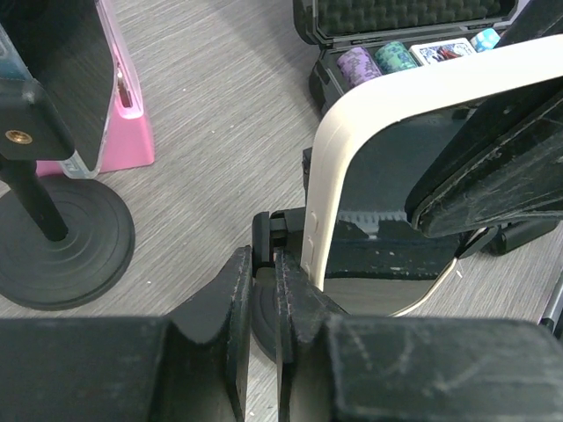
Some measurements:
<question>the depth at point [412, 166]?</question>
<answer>11.0 centimeters</answer>
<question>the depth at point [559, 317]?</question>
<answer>41.2 centimeters</answer>
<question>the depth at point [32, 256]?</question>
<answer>27.5 centimeters</answer>
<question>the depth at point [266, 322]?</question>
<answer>30.7 centimeters</answer>
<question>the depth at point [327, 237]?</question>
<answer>9.9 centimeters</answer>
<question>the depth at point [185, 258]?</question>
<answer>32.6 centimeters</answer>
